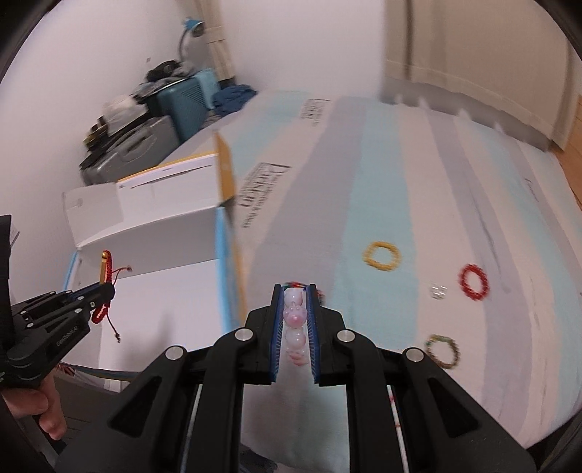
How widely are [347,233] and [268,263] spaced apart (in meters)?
0.16

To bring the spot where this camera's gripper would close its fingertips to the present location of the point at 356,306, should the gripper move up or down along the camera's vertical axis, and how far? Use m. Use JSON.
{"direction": "down", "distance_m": 0.072}

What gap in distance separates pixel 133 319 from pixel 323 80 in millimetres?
1260

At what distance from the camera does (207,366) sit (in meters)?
0.06

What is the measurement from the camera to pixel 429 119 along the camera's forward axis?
2.609 ft

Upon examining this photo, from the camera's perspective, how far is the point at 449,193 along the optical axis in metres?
0.50

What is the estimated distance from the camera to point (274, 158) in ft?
2.15

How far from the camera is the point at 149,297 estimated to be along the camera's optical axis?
0.35m

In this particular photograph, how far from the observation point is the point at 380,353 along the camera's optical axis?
6.7cm

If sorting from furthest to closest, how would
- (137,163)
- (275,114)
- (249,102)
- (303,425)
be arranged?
1. (249,102)
2. (275,114)
3. (137,163)
4. (303,425)

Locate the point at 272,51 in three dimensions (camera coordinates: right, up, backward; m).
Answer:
(-0.134, 1.000, -0.897)

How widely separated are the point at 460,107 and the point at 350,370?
136.3 centimetres

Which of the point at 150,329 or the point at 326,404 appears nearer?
the point at 326,404

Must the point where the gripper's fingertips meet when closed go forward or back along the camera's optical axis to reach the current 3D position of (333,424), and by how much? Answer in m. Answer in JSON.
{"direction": "forward", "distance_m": 0.090}

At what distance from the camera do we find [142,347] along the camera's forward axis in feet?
0.94

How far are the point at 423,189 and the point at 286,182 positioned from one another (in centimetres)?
36.7

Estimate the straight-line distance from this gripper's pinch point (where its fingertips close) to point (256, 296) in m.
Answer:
0.24

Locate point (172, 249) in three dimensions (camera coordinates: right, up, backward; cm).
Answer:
(-22.7, -2.1, -36.3)

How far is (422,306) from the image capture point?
1.035ft

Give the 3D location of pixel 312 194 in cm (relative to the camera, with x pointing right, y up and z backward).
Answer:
(3.6, 10.1, -52.1)

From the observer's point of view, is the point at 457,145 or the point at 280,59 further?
the point at 280,59

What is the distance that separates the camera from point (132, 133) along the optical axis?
68.7cm

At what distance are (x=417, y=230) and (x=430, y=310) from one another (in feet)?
0.59

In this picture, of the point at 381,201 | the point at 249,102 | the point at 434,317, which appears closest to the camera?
the point at 434,317

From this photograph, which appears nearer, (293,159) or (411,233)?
(411,233)

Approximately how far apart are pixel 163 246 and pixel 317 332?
370 mm

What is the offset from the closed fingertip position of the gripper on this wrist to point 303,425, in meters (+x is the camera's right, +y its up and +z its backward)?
(0.008, -0.215, -0.092)
